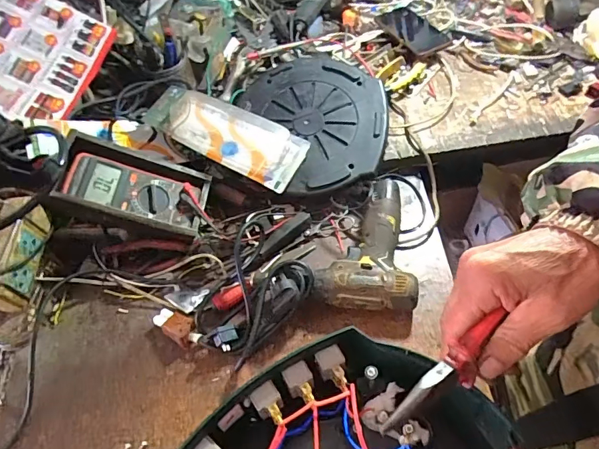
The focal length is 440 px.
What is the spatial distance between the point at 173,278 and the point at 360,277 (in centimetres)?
26.2

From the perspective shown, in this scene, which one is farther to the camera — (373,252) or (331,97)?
(331,97)

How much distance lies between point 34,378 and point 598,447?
0.594m

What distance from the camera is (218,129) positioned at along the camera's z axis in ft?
2.251

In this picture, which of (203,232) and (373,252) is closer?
(373,252)

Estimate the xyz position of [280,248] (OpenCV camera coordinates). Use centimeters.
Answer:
(-2.7, 3.5, 64.0)

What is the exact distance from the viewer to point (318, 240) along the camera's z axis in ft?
2.135

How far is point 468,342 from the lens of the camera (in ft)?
0.946

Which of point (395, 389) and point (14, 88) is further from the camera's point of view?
point (14, 88)

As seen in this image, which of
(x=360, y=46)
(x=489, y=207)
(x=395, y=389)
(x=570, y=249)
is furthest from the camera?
(x=489, y=207)

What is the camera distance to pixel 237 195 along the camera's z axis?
0.701 meters

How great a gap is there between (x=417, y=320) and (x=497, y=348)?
28.6cm

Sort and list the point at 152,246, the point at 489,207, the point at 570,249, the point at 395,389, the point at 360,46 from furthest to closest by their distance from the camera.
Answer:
1. the point at 489,207
2. the point at 360,46
3. the point at 152,246
4. the point at 395,389
5. the point at 570,249

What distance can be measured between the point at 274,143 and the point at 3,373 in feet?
1.586

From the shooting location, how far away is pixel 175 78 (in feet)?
2.571

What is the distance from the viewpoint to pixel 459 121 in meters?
0.727

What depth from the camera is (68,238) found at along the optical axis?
64.2 centimetres

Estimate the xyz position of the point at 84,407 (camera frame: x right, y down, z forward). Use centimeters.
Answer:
(-25.6, 21.7, 52.9)

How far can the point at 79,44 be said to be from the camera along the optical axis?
0.694m

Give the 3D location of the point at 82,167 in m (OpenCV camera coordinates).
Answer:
(-0.299, -0.079, 0.612)

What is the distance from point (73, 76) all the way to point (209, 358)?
480 millimetres

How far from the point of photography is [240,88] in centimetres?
75.0

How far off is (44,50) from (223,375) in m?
0.564
